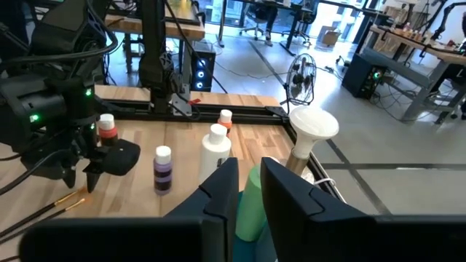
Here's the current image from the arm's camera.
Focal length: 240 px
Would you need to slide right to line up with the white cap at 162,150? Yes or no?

no

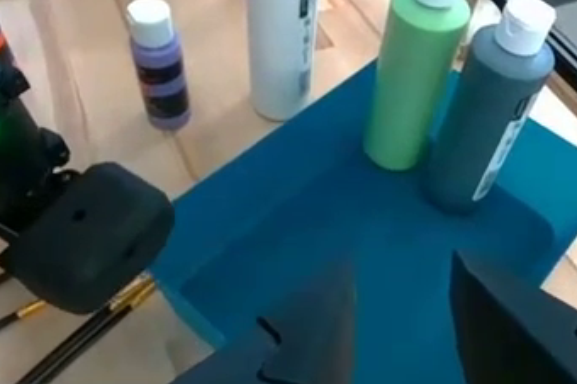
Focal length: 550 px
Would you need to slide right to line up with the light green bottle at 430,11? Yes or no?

yes

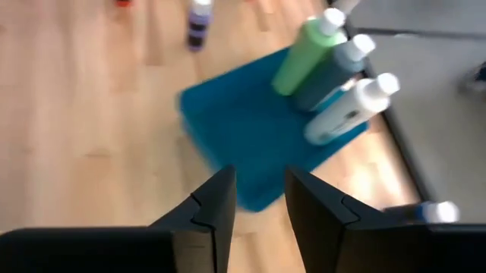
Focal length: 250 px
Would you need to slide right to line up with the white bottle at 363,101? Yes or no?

yes

